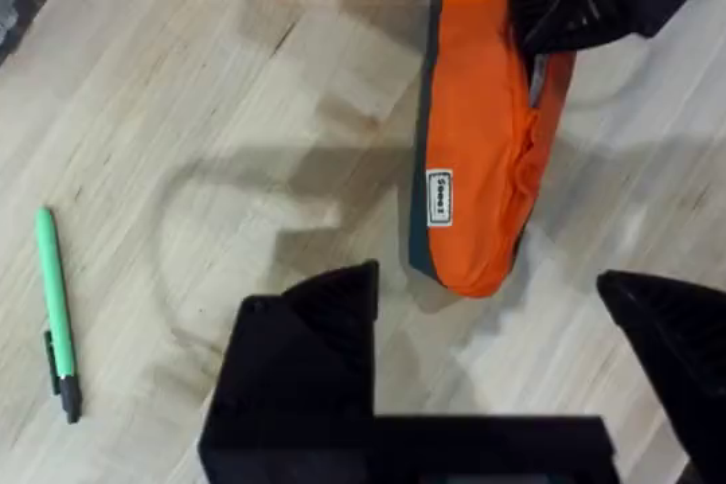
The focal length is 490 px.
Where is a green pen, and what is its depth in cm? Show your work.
Position in the image: (55, 303)
Edge pixels: (40, 209), (71, 422)
Size in pixels = √((71 − 40)² + (422 − 209)²) = 215 px
True size ≈ 14.3 cm
Depth = focal length × true size ÷ size in pixels = 490 × 14.3 ÷ 215 = 32.6 cm
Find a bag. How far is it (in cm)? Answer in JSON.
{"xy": [476, 160], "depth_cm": 29.5}
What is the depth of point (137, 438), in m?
0.342
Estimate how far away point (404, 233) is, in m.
0.363
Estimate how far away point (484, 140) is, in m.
0.290
